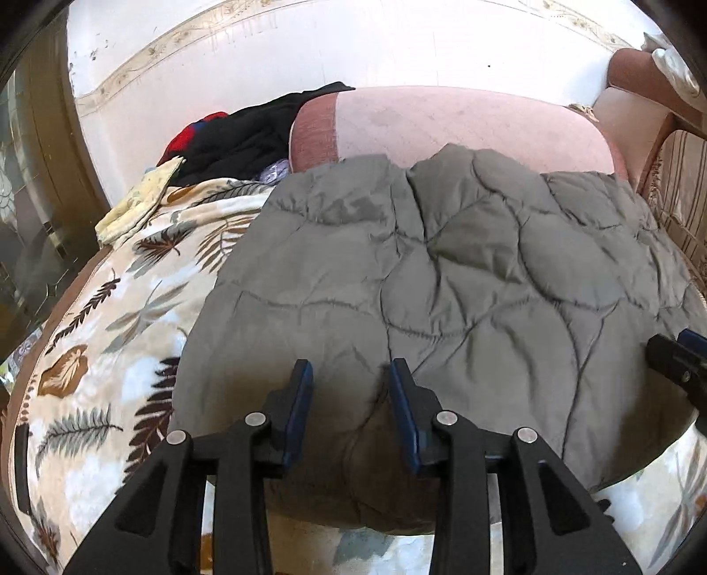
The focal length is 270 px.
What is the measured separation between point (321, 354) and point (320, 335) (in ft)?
0.038

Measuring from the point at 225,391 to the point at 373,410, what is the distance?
0.074 m

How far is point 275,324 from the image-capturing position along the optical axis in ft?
0.481

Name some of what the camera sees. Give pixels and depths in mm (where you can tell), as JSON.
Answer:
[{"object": "white wall", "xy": [354, 49]}, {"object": "pink bolster", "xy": [465, 128], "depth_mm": 384}, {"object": "leaf-print bed cover", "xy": [111, 336]}, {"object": "yellow cloth", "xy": [141, 198], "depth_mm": 502}, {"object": "grey quilted jacket", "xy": [442, 283], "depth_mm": 150}]

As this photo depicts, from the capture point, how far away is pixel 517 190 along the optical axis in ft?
0.548

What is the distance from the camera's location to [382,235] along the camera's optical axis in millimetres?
190

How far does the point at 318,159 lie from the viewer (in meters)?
0.446

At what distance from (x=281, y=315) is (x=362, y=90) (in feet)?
1.771

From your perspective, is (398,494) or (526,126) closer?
(398,494)

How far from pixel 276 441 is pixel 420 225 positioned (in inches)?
6.74

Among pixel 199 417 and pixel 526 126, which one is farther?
pixel 526 126

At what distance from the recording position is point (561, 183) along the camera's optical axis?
0.194 metres

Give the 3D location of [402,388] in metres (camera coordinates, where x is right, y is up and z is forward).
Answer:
(0.018, -0.033, 0.093)

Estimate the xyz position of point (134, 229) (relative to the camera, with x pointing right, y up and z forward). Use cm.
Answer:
(-50.0, 15.4, 46.4)

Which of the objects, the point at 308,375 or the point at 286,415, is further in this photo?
the point at 308,375

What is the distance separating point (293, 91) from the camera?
56.7cm

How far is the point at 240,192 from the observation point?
46.4cm

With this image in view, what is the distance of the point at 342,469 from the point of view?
0.313 feet
